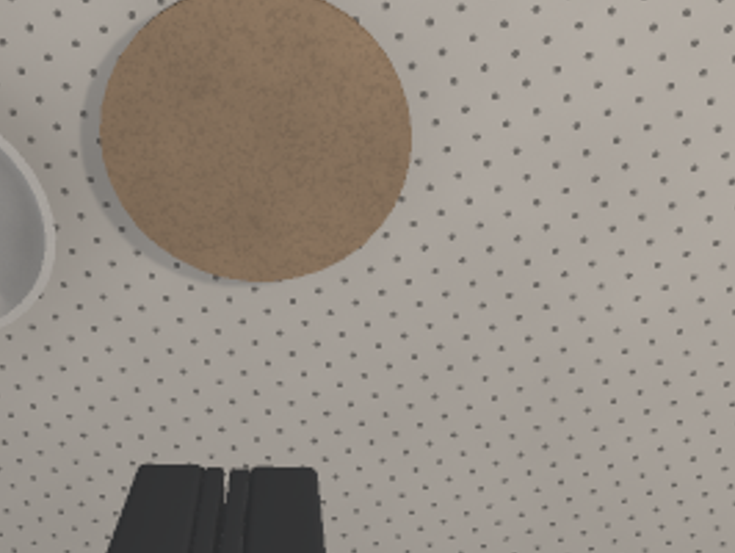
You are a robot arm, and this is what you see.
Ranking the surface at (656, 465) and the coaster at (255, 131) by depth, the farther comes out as the surface at (656, 465).
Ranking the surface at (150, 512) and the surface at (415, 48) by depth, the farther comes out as the surface at (415, 48).
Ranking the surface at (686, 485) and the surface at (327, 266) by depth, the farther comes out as the surface at (686, 485).
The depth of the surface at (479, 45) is 24.7 cm.
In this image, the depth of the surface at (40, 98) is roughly 24.8 cm.
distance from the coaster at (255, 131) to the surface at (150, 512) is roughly 16.3 cm
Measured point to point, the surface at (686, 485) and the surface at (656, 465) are 1.6 cm apart.
